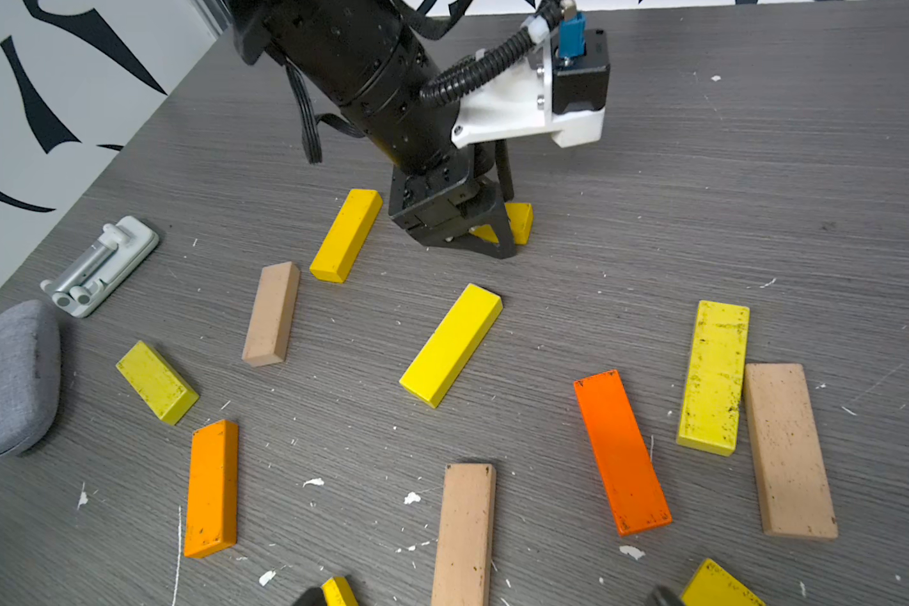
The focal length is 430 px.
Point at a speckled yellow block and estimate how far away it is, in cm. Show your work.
Position in the image: (718, 343)
Opposite edges: (705, 450), (724, 304)
Apparent size = sqrt((724 - 705)**2 + (450 - 304)**2) = 147 px
True size ~ 8.9 cm
Depth = focal length * true size / apparent size = 430 * 8.9 / 147 = 26.0 cm
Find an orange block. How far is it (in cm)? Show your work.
Position in the image: (633, 487)
Opposite edges: (596, 460), (645, 445)
Apparent size = sqrt((645 - 596)**2 + (460 - 445)**2) = 51 px
True size ~ 2.9 cm
Depth = focal length * true size / apparent size = 430 * 2.9 / 51 = 24.5 cm
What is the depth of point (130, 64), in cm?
64.2
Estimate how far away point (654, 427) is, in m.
0.26
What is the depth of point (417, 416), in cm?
30.5
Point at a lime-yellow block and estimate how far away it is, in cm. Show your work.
Position in the image: (441, 359)
Opposite edges: (416, 396), (487, 290)
Apparent size = sqrt((487 - 416)**2 + (396 - 290)**2) = 128 px
True size ~ 8.9 cm
Depth = focal length * true size / apparent size = 430 * 8.9 / 128 = 29.9 cm
